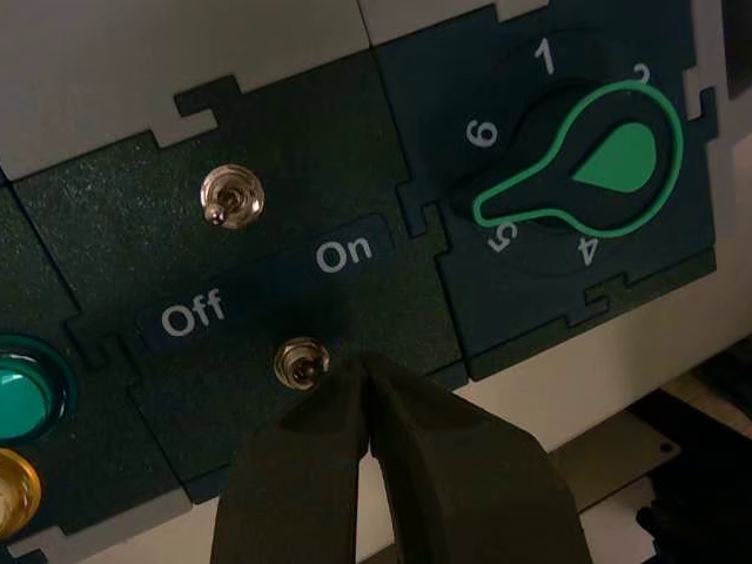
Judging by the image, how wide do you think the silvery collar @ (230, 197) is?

around 0.017 m

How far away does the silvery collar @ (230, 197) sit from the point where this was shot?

around 0.139 m

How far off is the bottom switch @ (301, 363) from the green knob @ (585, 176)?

around 0.096 m

